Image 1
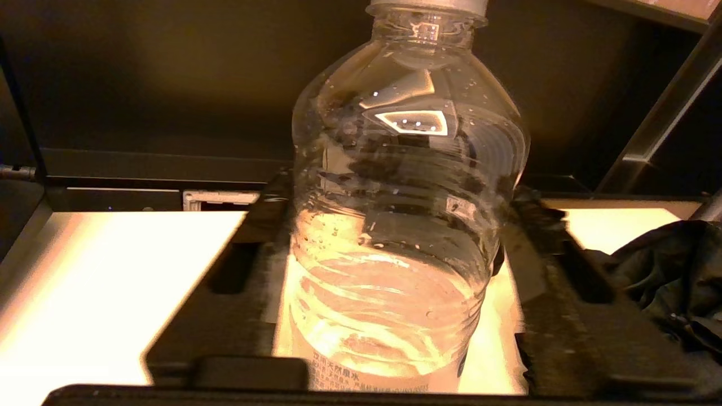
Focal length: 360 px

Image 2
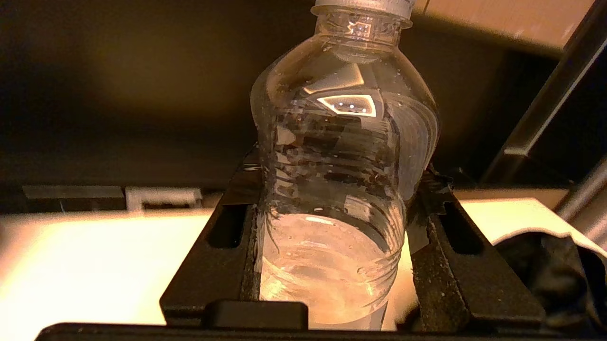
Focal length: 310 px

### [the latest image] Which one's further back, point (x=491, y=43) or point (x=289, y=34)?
Point (x=491, y=43) is the more distant one.

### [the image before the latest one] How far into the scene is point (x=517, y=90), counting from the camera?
The camera is 46.3 cm from point (x=517, y=90).

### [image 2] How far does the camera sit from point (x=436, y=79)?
Maybe 46.2 cm.

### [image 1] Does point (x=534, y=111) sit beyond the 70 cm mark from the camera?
no

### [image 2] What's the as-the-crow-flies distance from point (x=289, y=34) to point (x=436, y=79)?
I'd say 24.4 cm.

